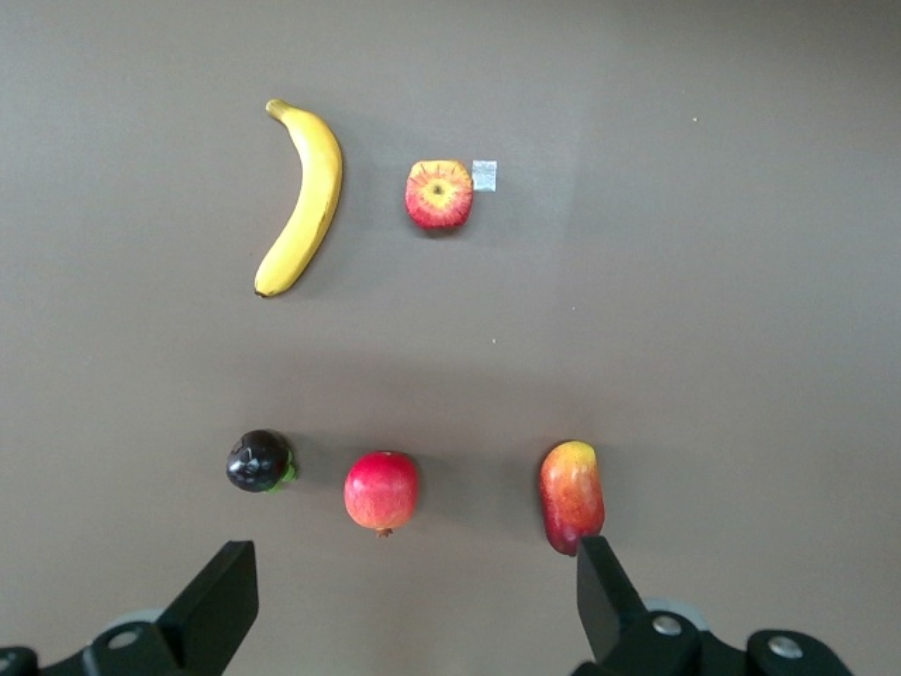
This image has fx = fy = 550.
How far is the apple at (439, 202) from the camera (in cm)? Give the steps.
Real size ≈ 6.1 cm
Edge pixels: (439, 161), (439, 228)
Size in pixels = 228 - 161 = 67 px
Depth = focal length * real size / size in pixels = 550 * 6.1 / 67 = 50.1 cm
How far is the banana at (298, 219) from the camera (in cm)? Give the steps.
Real size ≈ 16.4 cm
Edge pixels: (294, 283), (306, 111)
Size in pixels = sqrt((306 - 294)^2 + (283 - 111)^2) = 172 px
Depth = focal length * real size / size in pixels = 550 * 16.4 / 172 = 52.4 cm
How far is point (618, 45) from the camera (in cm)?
52.1
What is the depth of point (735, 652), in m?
0.10
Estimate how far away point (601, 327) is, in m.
0.57
